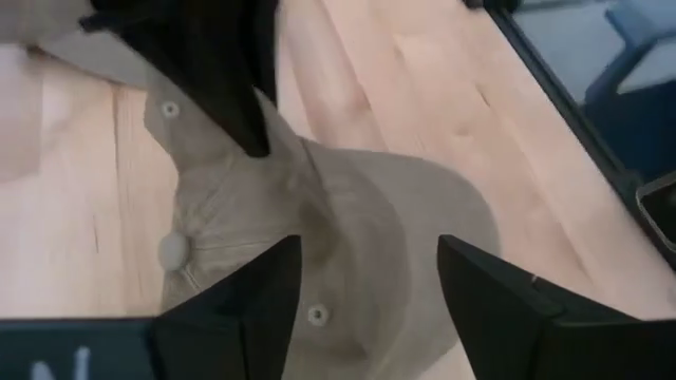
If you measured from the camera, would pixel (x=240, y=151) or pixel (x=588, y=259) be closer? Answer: Pixel (x=240, y=151), by the look of it.
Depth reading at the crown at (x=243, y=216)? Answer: I'd estimate 15.5 centimeters.
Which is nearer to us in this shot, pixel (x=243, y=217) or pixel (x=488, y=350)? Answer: Pixel (x=488, y=350) is the nearer one.
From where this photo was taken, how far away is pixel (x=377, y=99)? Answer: Depth: 27.0 centimeters.
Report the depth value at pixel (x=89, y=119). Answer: I'd say 24.3 centimeters.
